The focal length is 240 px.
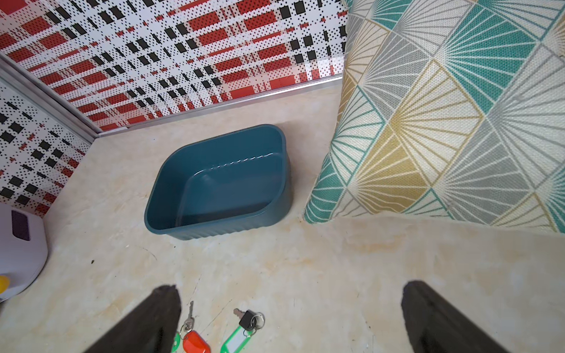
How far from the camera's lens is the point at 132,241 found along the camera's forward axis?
0.474m

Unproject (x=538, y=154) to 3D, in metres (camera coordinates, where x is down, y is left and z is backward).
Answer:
(-0.017, -0.220, -0.199)

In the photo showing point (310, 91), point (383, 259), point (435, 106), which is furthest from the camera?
point (310, 91)

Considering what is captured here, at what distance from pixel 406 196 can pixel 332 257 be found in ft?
0.442

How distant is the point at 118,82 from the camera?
0.648m

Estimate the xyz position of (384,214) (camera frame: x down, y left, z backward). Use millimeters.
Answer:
(40, -120, -280)

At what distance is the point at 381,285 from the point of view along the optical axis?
0.973 ft

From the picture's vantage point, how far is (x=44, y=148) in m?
0.688

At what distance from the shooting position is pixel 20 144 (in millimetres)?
642

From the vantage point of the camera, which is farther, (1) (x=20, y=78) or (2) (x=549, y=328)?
(1) (x=20, y=78)

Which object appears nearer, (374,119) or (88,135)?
(374,119)

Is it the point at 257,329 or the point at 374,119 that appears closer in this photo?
the point at 374,119

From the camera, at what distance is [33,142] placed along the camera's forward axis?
0.667 meters

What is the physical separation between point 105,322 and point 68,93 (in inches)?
24.10

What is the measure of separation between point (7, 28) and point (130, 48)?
26.2 cm

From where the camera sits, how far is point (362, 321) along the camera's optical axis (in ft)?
0.936

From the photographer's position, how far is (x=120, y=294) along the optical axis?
0.419 meters

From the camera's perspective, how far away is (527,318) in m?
0.238

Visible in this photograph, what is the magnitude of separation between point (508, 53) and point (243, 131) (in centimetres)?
35.4

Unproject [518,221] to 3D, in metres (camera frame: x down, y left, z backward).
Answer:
(0.039, -0.224, -0.223)

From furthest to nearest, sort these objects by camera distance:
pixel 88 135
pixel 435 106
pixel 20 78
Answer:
pixel 88 135 → pixel 20 78 → pixel 435 106

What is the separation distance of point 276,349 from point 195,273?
0.548 feet

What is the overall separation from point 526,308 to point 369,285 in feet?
0.494
